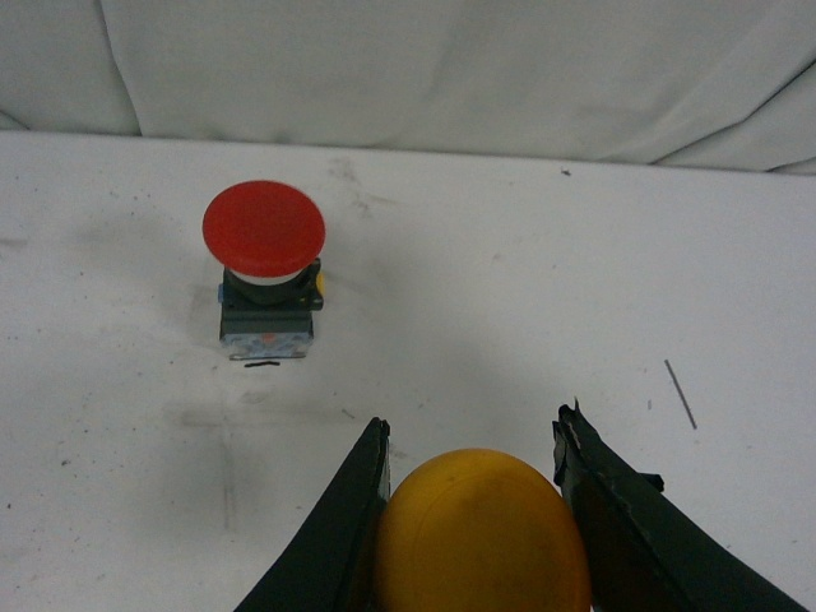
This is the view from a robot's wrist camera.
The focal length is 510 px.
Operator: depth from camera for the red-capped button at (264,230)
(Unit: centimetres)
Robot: 16.0 centimetres.
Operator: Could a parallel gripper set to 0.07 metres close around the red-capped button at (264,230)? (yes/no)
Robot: Yes.
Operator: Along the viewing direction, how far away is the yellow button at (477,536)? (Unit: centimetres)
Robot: 7.6 centimetres.
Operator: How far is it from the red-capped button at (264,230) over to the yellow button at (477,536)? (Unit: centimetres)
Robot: 11.7 centimetres.
